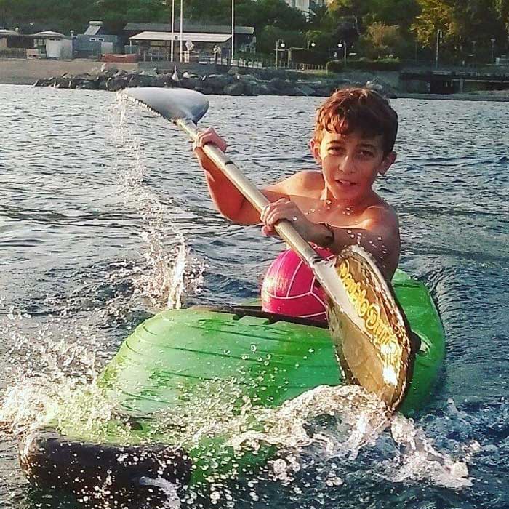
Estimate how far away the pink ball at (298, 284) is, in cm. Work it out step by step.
Edges: (293, 250), (293, 317)
True size ≈ 27.5 cm
Apparent size = 317 - 250 = 67 px
Focal length ≈ 950 px
Distance = focal length · true size / apparent size = 950 · 27.5 / 67 = 389.9 cm
